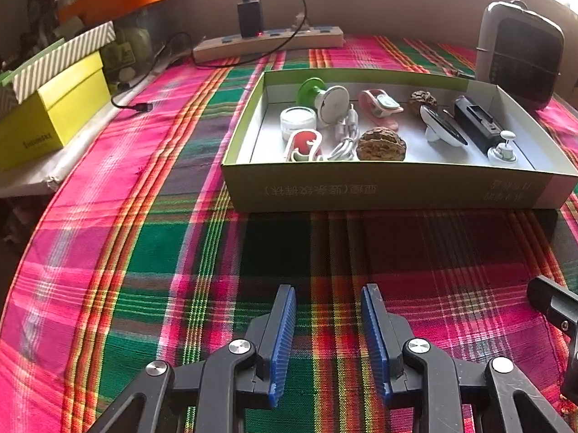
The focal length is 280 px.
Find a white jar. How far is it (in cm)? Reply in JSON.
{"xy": [297, 120], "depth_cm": 19.5}
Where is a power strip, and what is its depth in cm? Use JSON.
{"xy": [268, 41], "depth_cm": 37.9}
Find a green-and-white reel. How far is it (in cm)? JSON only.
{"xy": [322, 97], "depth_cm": 19.9}
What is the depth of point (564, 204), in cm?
17.1
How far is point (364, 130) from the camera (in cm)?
21.8
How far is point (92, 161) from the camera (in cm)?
21.0
